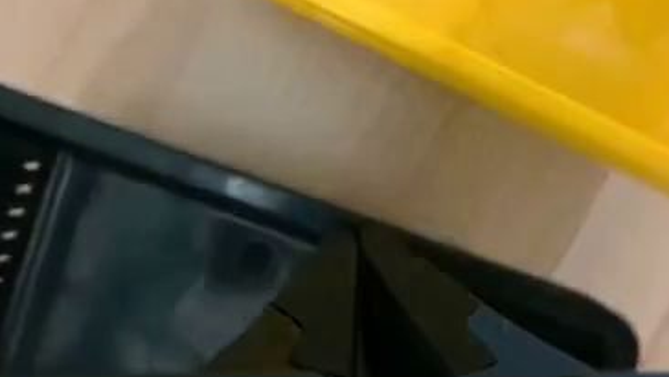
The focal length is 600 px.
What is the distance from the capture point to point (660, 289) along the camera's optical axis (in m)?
0.217

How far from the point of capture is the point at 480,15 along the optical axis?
0.206 m

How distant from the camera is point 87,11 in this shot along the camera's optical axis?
0.721ft

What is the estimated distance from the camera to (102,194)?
0.683ft

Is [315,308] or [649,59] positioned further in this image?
[649,59]

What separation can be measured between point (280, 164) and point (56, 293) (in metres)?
0.095

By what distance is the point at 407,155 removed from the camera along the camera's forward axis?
0.217 meters

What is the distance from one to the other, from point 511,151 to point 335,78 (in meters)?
0.068

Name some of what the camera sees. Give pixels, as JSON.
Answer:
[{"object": "black basket", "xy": [254, 201]}]

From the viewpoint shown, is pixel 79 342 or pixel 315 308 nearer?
pixel 315 308

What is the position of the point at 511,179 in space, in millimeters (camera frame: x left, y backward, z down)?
(-63, -217, -4)

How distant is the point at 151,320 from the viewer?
0.709 ft

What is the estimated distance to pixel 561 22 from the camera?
20.5 centimetres

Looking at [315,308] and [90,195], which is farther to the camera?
[90,195]

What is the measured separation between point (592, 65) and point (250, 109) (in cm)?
12.0

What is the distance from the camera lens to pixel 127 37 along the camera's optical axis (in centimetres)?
21.9

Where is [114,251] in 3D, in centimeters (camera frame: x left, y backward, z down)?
(8.0, -21.2, 2.2)

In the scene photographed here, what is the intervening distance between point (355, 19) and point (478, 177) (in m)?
0.126
